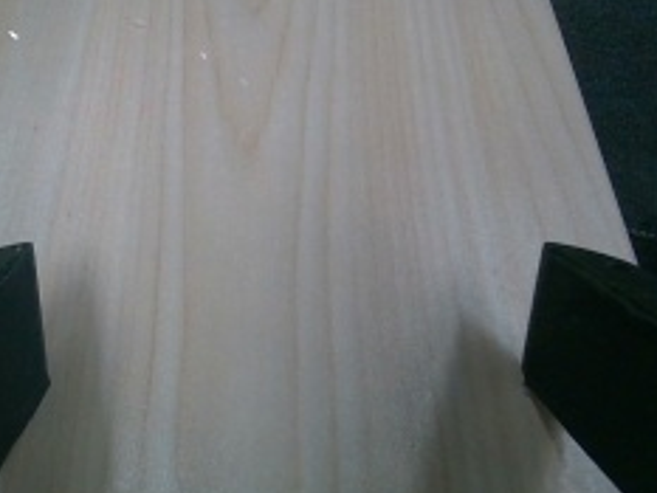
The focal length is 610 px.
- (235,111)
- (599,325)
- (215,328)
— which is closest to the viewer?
(599,325)

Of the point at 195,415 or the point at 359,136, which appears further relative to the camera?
the point at 359,136

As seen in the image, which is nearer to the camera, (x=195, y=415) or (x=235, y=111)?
(x=195, y=415)

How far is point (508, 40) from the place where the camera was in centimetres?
15.2

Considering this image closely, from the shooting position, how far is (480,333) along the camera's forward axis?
0.115m

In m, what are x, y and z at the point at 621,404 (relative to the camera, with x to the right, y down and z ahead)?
(0.034, 0.018, 0.078)

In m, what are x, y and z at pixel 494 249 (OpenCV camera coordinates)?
(0.031, 0.001, 0.124)

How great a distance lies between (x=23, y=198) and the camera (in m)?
0.111

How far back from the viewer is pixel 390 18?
0.150 metres

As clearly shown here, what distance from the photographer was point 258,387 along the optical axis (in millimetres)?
103

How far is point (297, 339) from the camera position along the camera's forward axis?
0.355 feet

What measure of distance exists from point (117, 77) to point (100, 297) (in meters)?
0.052

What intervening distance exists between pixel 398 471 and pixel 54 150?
0.088 meters

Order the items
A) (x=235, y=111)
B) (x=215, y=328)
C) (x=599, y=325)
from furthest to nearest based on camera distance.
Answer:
(x=235, y=111) > (x=215, y=328) > (x=599, y=325)

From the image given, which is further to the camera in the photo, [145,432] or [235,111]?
[235,111]

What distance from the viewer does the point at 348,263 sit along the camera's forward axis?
0.117m

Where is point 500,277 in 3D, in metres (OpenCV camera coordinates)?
(0.031, 0.006, 0.121)

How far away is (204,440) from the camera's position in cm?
9.7

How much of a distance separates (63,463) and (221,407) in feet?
0.087

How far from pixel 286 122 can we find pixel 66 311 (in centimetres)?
6.0

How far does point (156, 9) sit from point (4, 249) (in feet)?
0.274

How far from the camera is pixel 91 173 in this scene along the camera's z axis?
117 mm
